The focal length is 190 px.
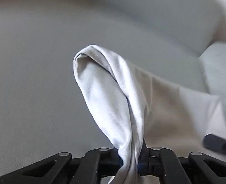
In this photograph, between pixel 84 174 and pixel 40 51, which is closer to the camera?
pixel 84 174

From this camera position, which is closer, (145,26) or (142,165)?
(142,165)

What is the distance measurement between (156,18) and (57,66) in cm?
45.4

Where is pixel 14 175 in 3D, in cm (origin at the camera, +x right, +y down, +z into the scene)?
(-4.5, 3.6, 6.8)

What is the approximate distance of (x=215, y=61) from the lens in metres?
0.581

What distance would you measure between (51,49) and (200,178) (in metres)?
0.286

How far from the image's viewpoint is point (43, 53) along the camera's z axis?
10.85 inches

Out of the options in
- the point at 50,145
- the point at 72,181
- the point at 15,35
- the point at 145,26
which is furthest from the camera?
the point at 145,26

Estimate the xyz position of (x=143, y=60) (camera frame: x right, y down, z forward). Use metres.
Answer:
(0.069, -0.071, 0.414)

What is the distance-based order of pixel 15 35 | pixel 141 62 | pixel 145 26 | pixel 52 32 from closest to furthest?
pixel 15 35 → pixel 52 32 → pixel 141 62 → pixel 145 26

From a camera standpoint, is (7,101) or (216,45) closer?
(7,101)

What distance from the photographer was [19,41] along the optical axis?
0.266 metres

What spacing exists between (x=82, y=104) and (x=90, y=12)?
0.304 meters

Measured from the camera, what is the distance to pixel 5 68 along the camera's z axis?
222mm

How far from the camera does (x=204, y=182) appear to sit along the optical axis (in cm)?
6.5

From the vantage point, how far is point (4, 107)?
0.616 ft

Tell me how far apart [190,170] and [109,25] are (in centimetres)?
42.8

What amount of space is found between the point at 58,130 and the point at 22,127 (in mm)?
42

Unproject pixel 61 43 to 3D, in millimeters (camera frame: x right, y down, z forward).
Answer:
(-93, -86, 313)

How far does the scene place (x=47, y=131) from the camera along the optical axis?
19.6 centimetres

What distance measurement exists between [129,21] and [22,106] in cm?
43.5

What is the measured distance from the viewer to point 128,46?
0.424 meters

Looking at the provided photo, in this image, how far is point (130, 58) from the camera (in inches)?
15.43
